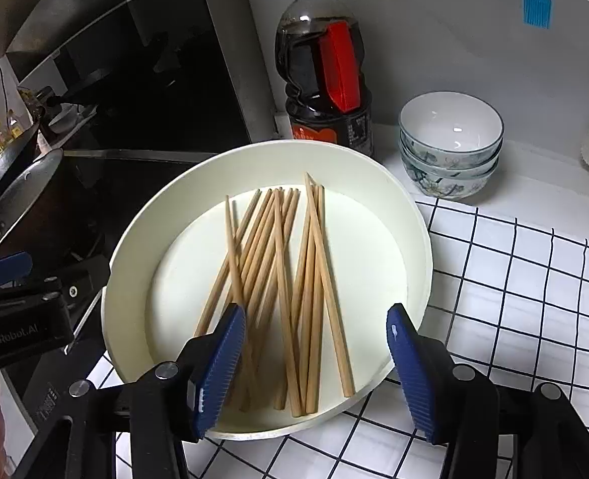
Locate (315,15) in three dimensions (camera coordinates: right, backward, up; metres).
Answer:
(0.017, -0.246, 0.220)

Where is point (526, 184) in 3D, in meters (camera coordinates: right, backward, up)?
(0.310, -0.327, 0.075)

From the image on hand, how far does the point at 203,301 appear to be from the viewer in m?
0.289

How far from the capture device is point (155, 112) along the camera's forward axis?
44.9 cm

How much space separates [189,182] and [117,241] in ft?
0.560

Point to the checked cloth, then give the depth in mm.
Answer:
(539, 325), 218 mm

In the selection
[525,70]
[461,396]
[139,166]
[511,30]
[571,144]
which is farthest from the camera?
[139,166]

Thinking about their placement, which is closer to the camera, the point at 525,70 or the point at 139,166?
the point at 525,70

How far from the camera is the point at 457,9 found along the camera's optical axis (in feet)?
0.763

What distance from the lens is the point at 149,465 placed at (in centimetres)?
4.7

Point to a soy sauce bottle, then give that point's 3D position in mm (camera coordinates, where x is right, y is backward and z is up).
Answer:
(325,63), at (29, -275, 177)

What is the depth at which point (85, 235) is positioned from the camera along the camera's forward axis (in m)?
0.353

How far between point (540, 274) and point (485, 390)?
266 mm

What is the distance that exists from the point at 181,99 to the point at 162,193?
7.12 inches

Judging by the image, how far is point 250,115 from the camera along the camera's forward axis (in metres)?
0.408

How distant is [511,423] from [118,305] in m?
0.301

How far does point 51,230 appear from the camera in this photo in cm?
29.6

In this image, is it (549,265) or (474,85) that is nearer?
(549,265)

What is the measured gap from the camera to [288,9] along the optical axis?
25.4 cm
